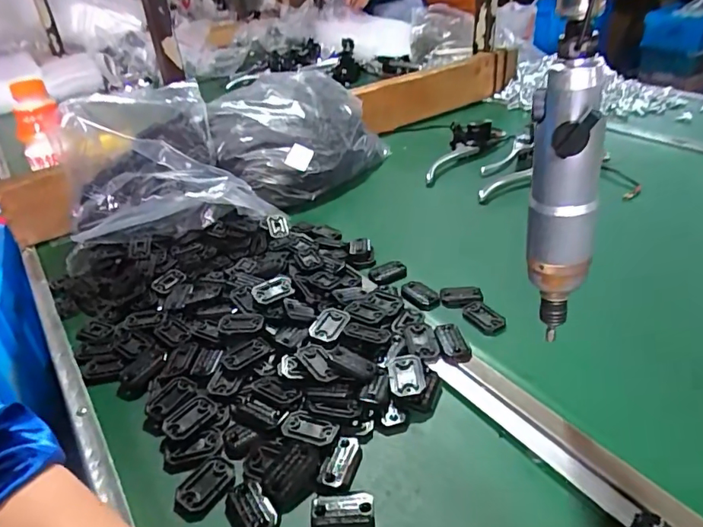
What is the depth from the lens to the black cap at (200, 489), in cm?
35.2
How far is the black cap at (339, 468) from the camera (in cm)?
36.0
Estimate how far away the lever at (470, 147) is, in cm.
81.3
